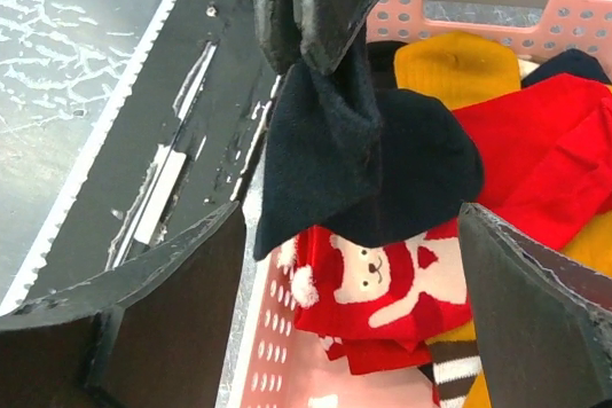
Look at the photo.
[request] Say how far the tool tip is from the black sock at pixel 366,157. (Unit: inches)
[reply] Approximately 0.8in.
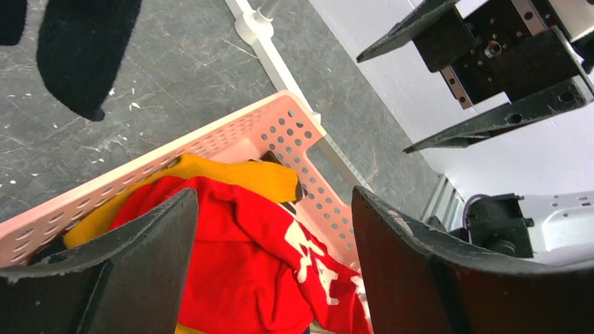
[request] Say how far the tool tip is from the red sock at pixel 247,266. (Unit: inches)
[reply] Approximately 4.5in.
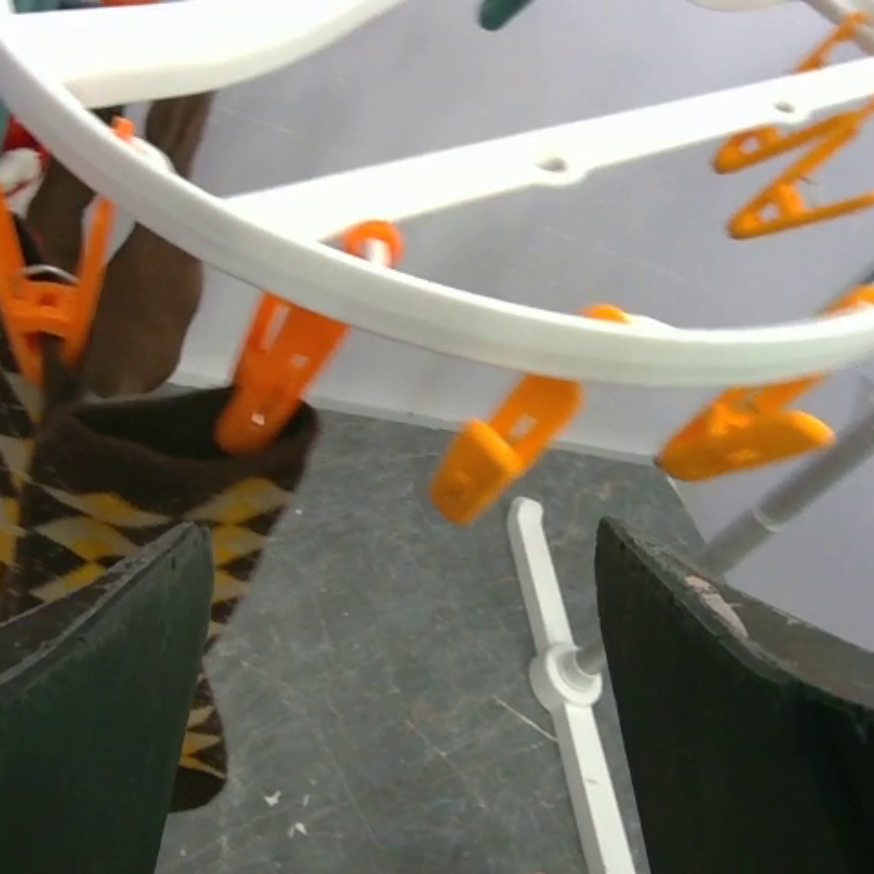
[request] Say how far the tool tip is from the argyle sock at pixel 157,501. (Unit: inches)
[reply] Approximately 3.6in.
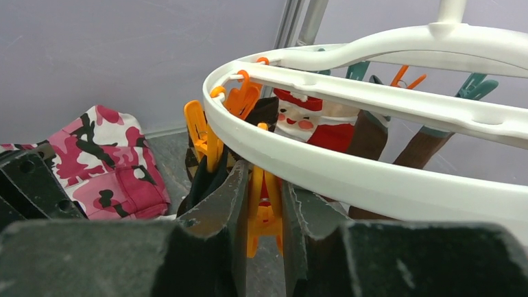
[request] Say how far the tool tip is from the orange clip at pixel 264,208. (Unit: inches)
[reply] Approximately 0.9in.
